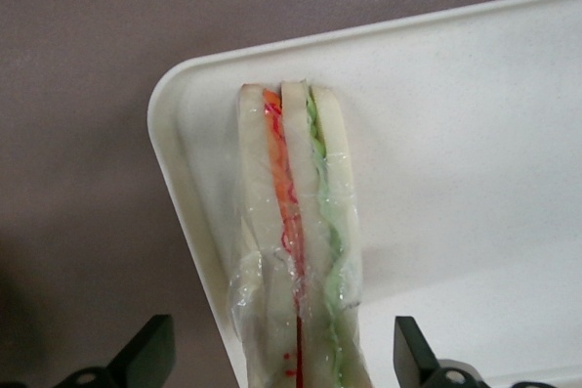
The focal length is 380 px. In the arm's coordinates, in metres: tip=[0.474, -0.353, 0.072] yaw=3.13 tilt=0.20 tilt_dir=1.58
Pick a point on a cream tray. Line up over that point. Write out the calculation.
Cream tray: at (489, 157)
Where the gripper would land: (287, 321)
Gap right in the image ≈ 0.111 m
Gap up in the image ≈ 0.052 m
Image right, in the arm's axes = (cos(yaw), sin(yaw)) = (cos(3.13), sin(3.13)) = (-1.000, 0.012)
Image up, in the arm's axes = (-sin(yaw), cos(yaw)) = (-0.012, -1.000)
Move = gap right × image right + gap up × image up = 0.111 × (-1.000, 0.012) + 0.052 × (-0.012, -1.000) = (-0.112, -0.051) m
Goal = tip + move = (0.474, -0.353) + (-0.112, -0.051) = (0.362, -0.404) m
Length of the move = √((-0.112)² + (-0.051)²) = 0.123 m
Lined up before moving (within 0.02 m)? 0.123 ≥ 0.02, so no
